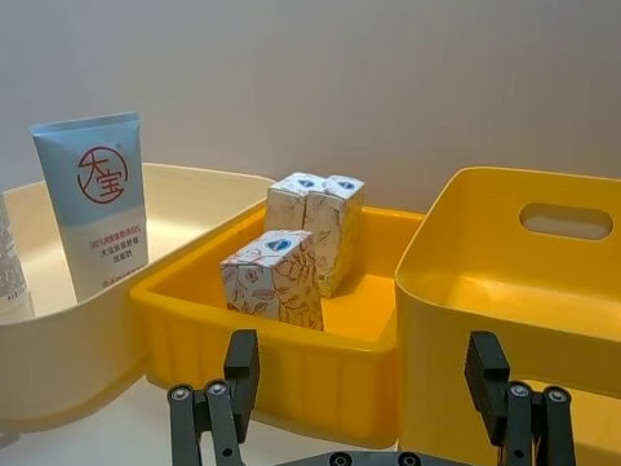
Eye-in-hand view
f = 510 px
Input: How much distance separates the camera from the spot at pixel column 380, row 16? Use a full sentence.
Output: In camera coordinates, the spot at pixel column 380, row 16 has a depth of 477 millimeters.
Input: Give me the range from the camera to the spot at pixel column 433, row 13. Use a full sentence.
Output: The camera is separated from the spot at pixel column 433, row 13 by 457 millimeters.
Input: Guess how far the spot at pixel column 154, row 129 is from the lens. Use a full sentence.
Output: The range from the camera to the spot at pixel column 154, row 129 is 623 millimeters.
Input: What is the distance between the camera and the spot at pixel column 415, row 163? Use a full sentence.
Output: From the lens, the spot at pixel column 415, row 163 is about 509 millimeters away.
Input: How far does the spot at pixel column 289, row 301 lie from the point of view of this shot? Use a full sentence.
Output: From where the picture was taken, the spot at pixel column 289, row 301 is about 318 millimeters away.
